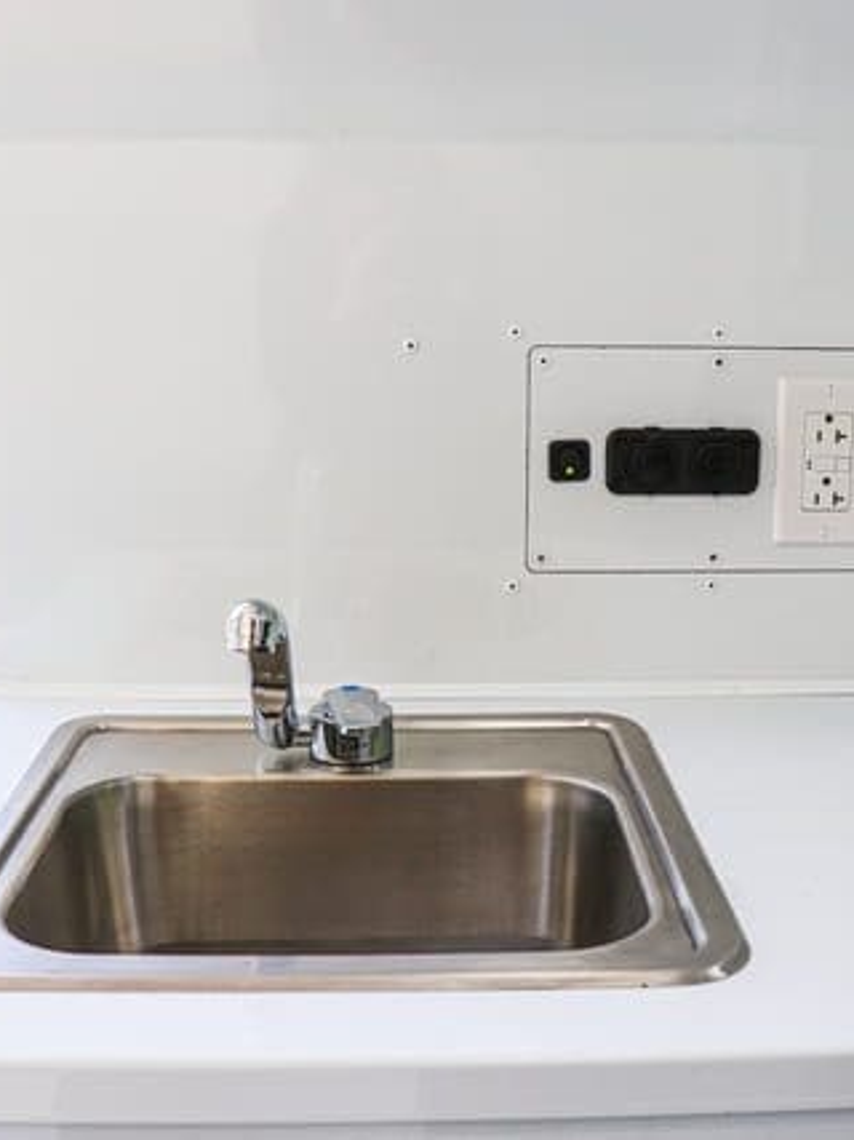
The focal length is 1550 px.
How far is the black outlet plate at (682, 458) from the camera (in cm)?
131.6
